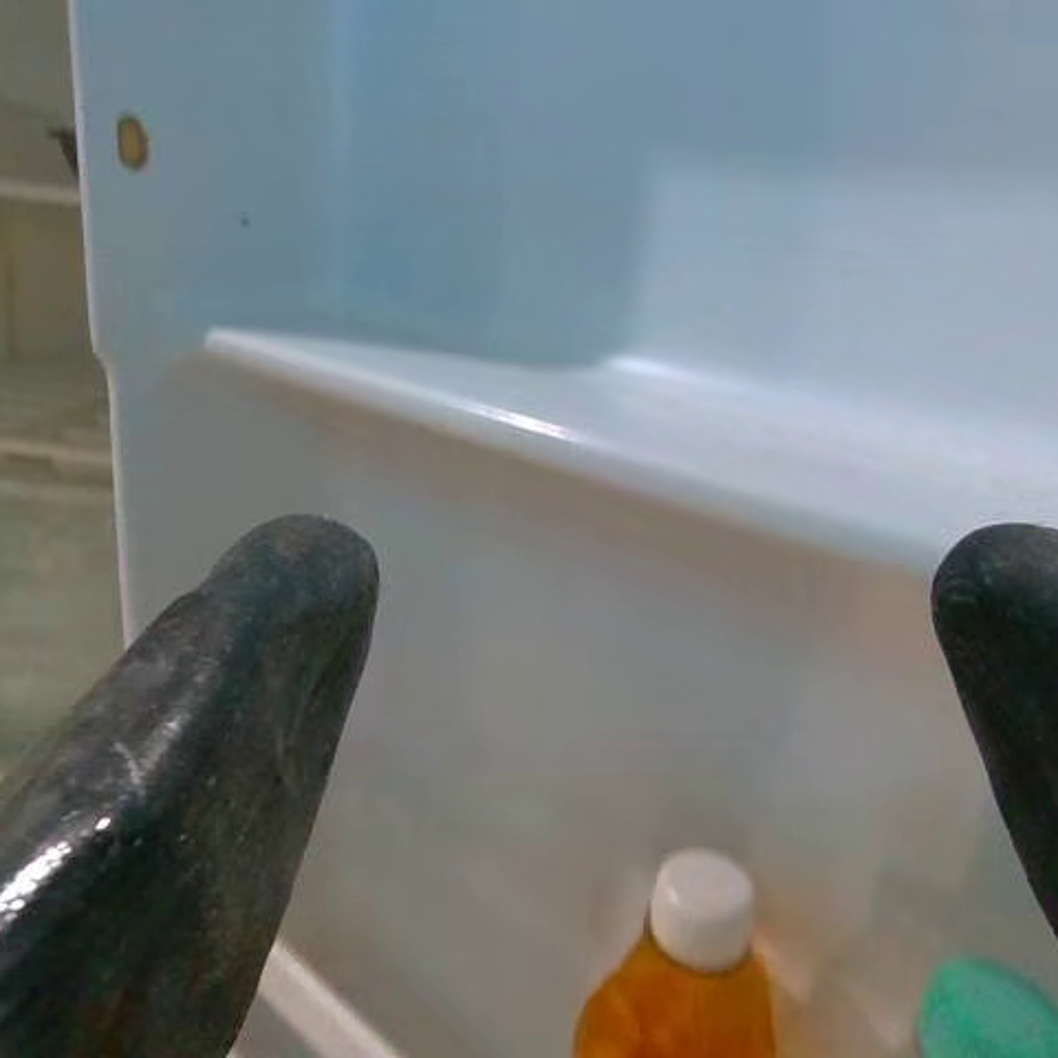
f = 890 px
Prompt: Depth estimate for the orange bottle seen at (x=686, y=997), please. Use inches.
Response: 9.7

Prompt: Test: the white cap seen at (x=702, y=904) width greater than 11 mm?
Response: Yep

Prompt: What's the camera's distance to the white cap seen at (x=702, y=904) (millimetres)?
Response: 245

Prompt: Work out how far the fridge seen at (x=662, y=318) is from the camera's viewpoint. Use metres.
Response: 0.236

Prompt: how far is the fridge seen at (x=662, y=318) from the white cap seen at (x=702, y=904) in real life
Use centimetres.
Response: 16.1

